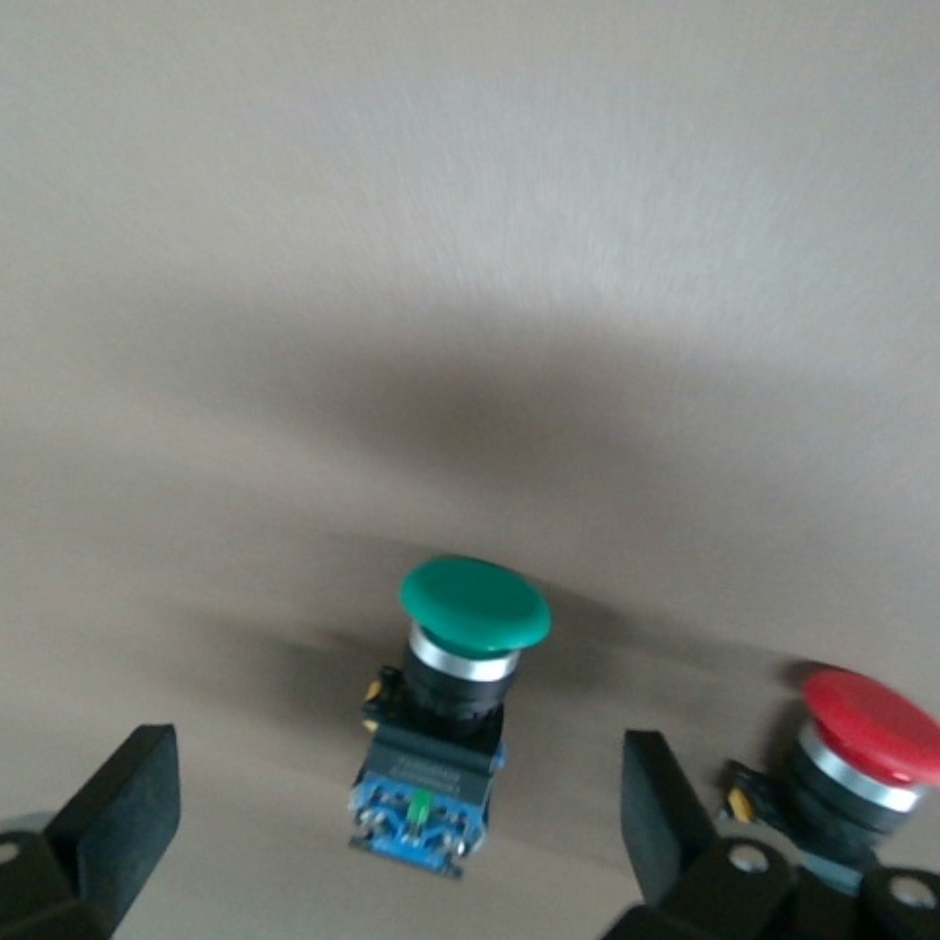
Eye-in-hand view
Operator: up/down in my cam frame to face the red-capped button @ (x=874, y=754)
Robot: Down.
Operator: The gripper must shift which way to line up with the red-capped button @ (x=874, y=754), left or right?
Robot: Right.
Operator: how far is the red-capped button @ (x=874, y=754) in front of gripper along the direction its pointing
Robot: Roughly 0.015 m.
